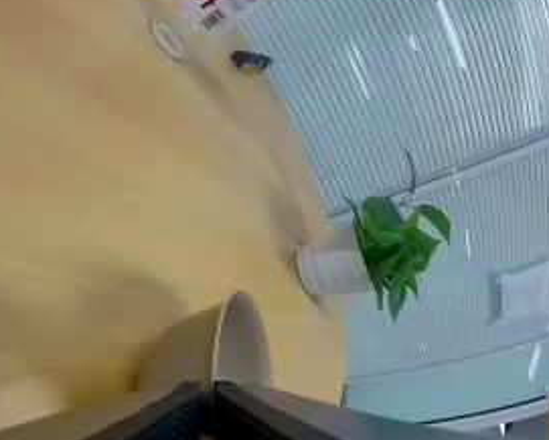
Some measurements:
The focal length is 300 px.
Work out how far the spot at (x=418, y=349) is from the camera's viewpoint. 1345 millimeters
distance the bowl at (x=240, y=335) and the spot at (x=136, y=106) 211 millimeters
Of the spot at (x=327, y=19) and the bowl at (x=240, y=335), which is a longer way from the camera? the spot at (x=327, y=19)
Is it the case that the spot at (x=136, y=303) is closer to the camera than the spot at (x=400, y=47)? yes
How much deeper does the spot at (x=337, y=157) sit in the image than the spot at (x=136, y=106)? 733 millimeters
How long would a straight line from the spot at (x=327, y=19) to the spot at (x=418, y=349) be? 1372 millimeters
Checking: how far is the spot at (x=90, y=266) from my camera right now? 155 millimeters
